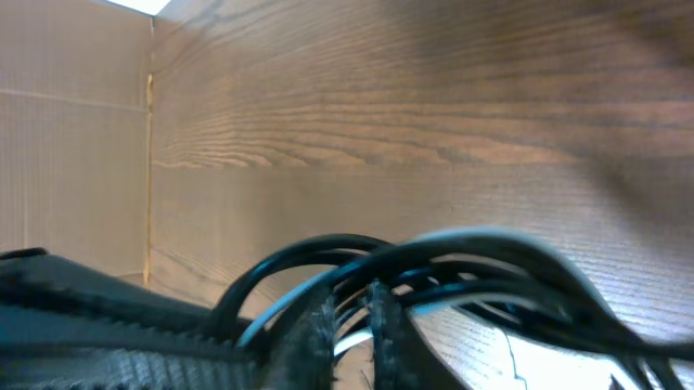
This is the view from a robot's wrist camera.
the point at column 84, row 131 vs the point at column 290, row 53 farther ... point at column 84, row 131
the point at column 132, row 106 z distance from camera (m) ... 0.79
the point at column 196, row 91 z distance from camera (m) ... 0.63
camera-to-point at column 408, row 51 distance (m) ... 0.31
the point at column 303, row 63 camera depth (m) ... 0.41
